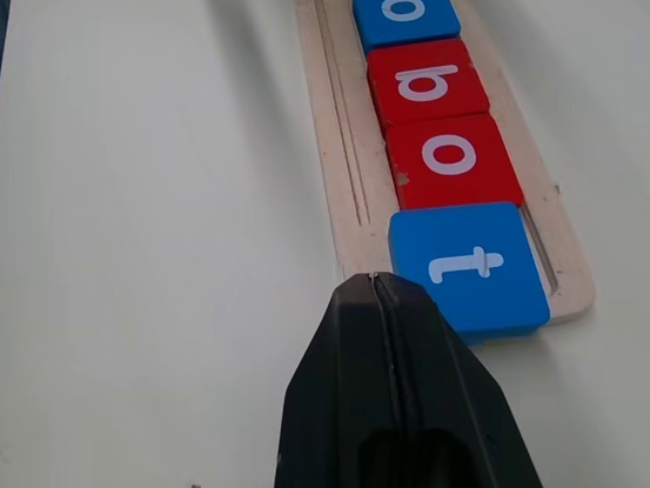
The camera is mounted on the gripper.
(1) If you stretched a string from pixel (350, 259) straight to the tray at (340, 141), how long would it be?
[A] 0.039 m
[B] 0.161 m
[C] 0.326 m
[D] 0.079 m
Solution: [A]
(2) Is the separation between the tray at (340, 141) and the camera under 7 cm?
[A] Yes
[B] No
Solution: [B]
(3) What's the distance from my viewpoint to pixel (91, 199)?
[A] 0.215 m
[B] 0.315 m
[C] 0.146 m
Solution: [C]
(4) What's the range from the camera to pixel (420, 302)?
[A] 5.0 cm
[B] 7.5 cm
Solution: [B]
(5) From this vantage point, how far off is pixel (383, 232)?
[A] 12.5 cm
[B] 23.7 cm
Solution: [A]
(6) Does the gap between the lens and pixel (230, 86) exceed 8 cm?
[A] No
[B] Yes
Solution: [B]
